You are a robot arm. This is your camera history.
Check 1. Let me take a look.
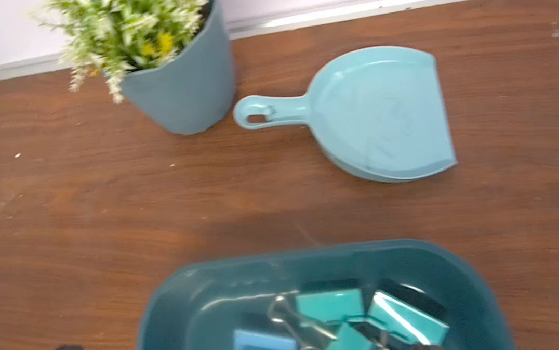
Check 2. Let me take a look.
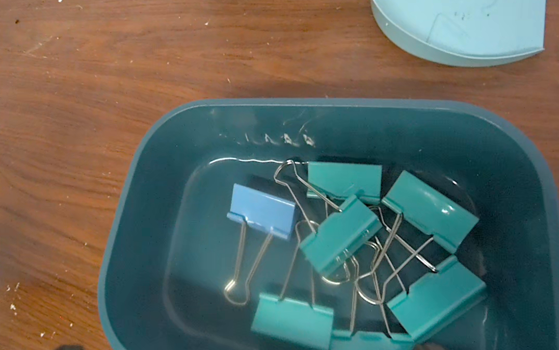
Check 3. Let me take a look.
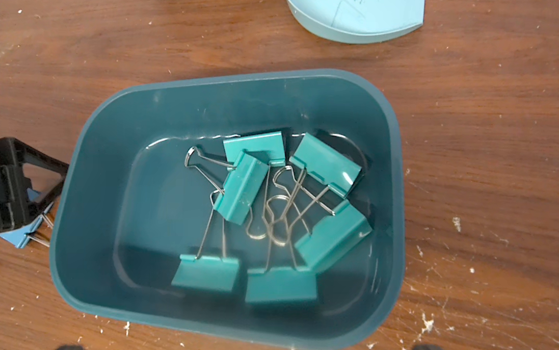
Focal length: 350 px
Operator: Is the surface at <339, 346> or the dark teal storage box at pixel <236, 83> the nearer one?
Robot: the surface at <339, 346>
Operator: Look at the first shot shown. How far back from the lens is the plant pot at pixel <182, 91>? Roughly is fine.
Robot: 32cm
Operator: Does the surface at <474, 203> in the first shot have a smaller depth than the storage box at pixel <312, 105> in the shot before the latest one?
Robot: no
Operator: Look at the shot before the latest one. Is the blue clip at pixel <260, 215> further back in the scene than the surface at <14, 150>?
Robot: no
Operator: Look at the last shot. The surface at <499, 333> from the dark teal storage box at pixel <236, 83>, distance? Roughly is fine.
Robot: 23cm
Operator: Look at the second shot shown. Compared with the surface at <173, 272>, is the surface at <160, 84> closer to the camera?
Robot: no
